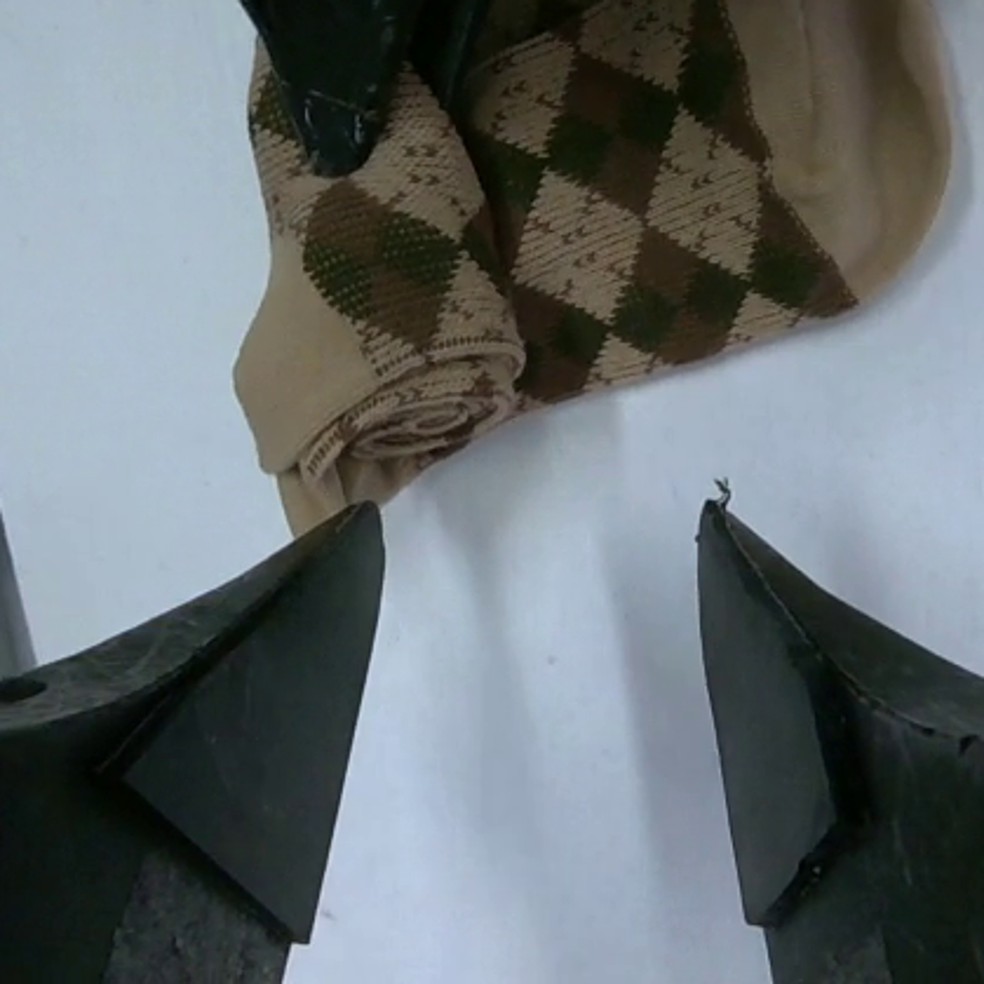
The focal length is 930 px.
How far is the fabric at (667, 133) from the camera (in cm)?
17.6
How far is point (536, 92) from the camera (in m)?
0.188
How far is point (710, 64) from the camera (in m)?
0.179
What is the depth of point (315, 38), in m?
0.163
